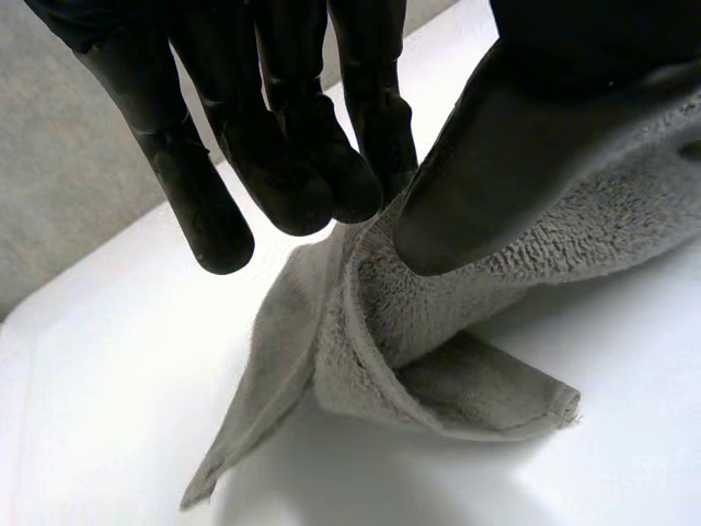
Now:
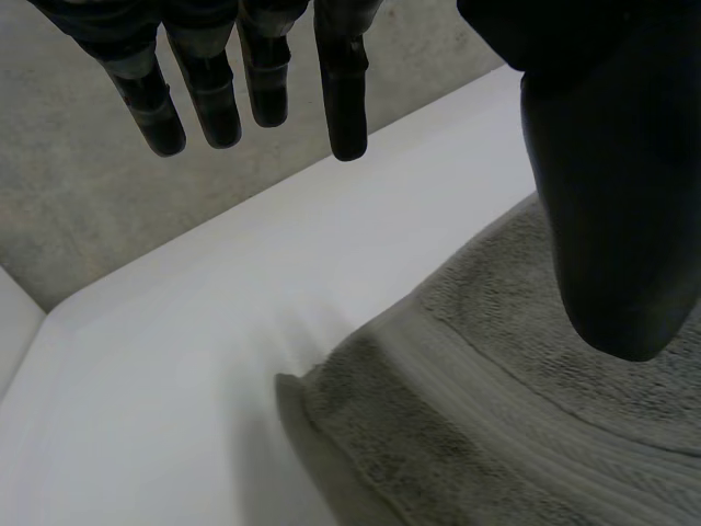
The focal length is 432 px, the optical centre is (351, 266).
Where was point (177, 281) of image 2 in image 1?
[126, 280]
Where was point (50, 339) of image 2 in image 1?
[12, 347]
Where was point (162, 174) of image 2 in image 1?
[94, 175]
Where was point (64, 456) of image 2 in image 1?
[50, 451]
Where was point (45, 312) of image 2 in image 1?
[1, 321]
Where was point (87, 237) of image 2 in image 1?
[28, 244]
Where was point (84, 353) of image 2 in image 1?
[49, 358]
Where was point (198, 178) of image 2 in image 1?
[131, 174]
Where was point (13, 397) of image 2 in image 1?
out of view
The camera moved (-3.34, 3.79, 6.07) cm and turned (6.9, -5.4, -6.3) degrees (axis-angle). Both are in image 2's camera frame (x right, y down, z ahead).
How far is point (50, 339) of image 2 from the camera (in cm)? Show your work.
Same point in image 1: (12, 347)
Lens distortion: small
Corrected for the turn = (12, 347) rotated by (-6.9, 5.4, 6.3) degrees = (57, 360)
Parallax in y = 360 - 339 = 21 px
Pixels from centre = 360 - 266 = 94 px
Depth = (focal length × move down - pixels from centre × move ahead) / parallax = (432 × 3.79 - 94 × 6.07) / 21 = (1637.28 - 570.58) / 21 = 1066.7 / 21 = 50.8 cm
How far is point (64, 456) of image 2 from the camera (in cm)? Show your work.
Same point in image 1: (50, 451)
Lens distortion: small
Corrected for the turn = (50, 451) rotated by (-6.9, 5.4, 6.3) degrees = (72, 469)
Parallax in y = 469 - 456 = 13 px
Pixels from centre = 469 - 266 = 203 px
Depth = (focal length × move down - pixels from centre × move ahead) / parallax = (432 × 3.79 - 203 × 6.07) / 13 = (1637.28 - 1232.21) / 13 = 405.07 / 13 = 31.2 cm
